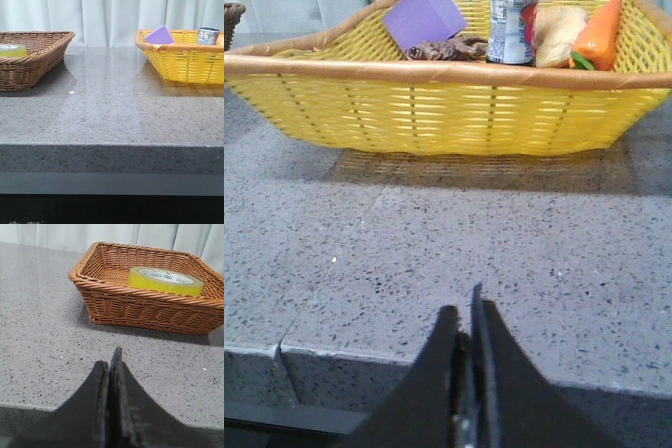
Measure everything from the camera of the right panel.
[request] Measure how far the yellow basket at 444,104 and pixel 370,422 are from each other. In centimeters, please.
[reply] About 21.1 cm.
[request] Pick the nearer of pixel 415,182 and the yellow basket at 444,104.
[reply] The yellow basket at 444,104.
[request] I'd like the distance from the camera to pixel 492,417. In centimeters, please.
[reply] About 6.9 cm.
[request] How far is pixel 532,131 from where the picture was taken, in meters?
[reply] About 0.266 m.
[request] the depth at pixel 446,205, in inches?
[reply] About 11.1 in.
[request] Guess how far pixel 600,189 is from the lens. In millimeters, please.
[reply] About 285 mm.
